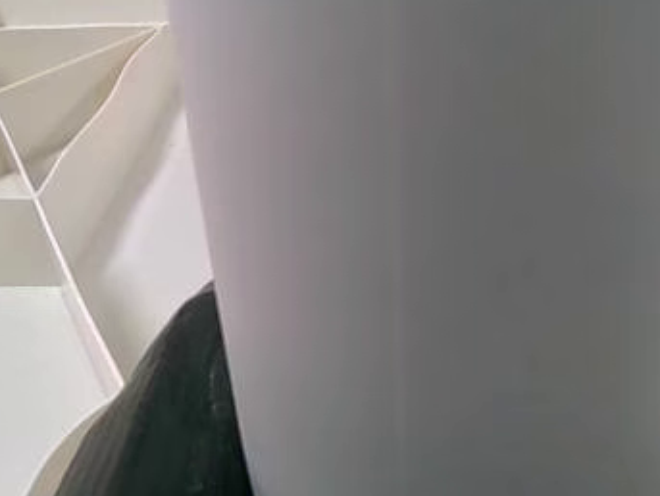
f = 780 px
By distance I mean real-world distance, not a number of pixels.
Estimate the distance that separates point (620, 477) and point (251, 493).
2.8 centimeters
Give me the range from the camera to point (201, 425).
6.1 centimeters
Report the depth value at point (251, 493).
6.2 centimeters
